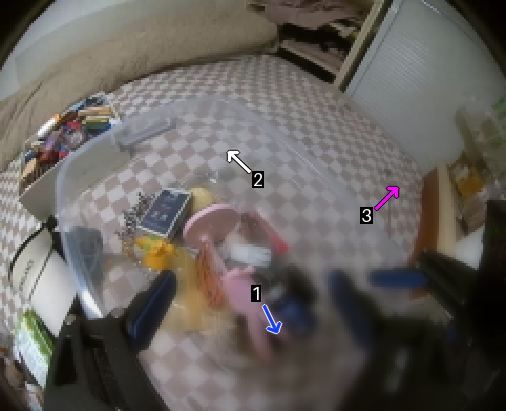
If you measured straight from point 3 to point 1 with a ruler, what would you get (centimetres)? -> 57.7 cm
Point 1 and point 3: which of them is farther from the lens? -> point 3
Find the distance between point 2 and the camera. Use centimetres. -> 44.8 cm
